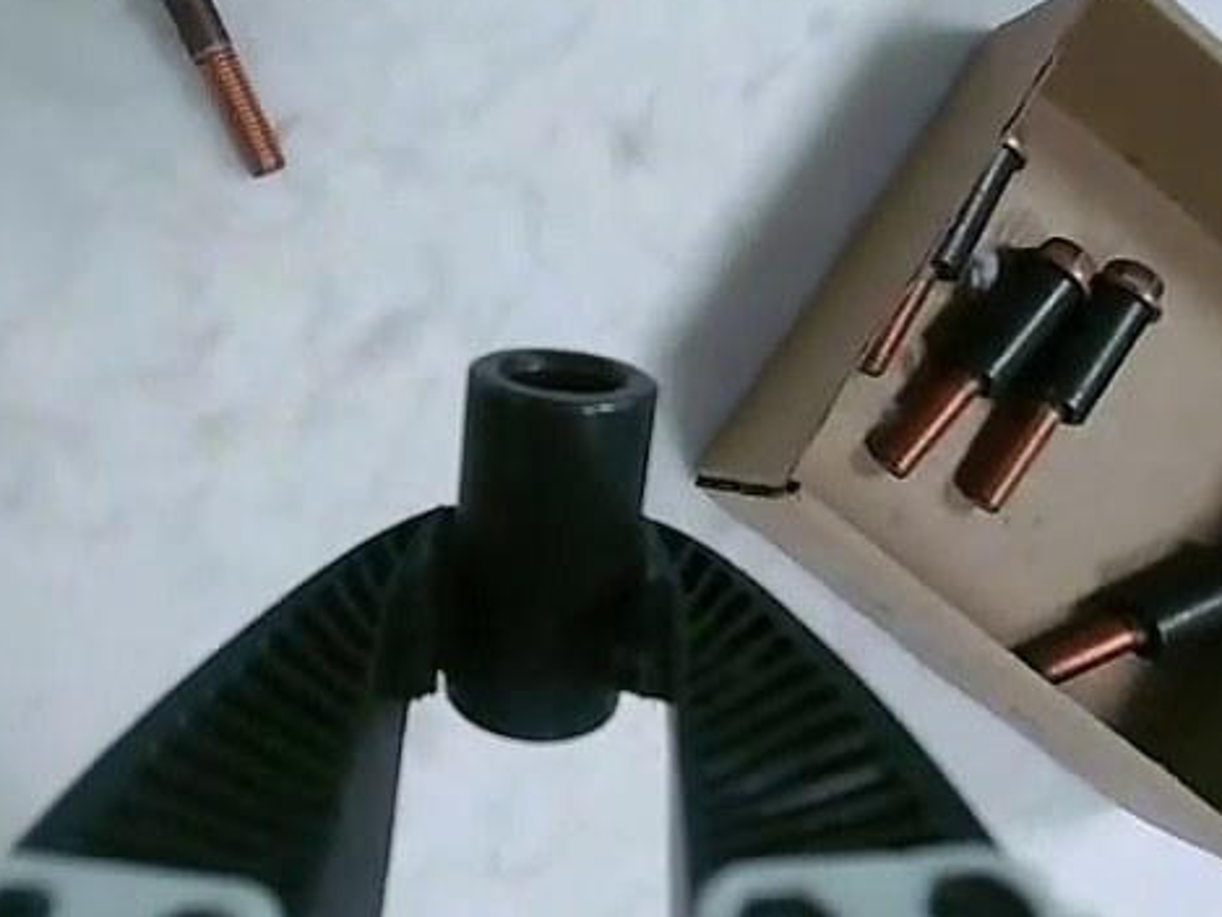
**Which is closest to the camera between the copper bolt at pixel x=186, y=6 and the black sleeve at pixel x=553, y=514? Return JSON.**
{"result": "black sleeve"}

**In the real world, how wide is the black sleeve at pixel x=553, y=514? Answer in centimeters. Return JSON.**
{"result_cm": 2.3}

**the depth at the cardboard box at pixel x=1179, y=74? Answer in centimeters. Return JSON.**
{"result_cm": 28.2}

